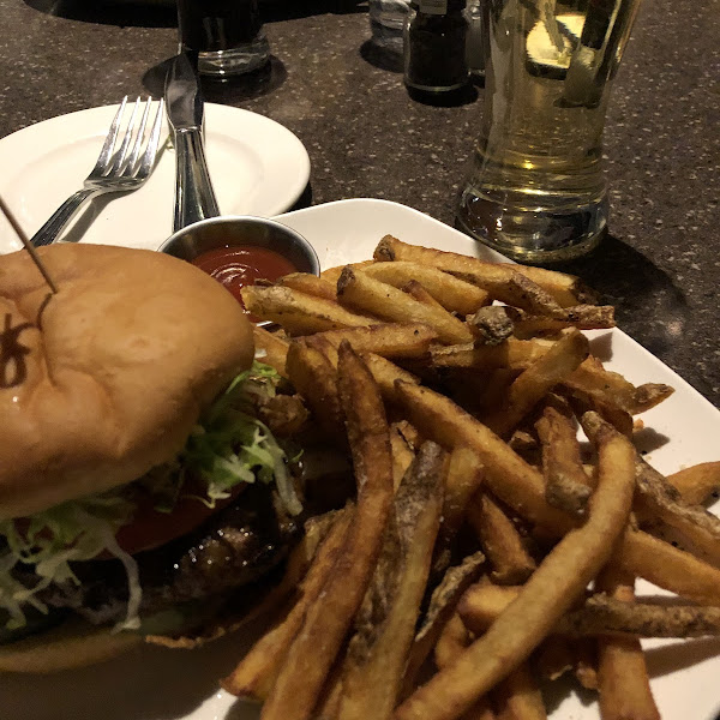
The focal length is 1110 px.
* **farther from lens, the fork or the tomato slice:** The fork
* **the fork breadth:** 25 mm
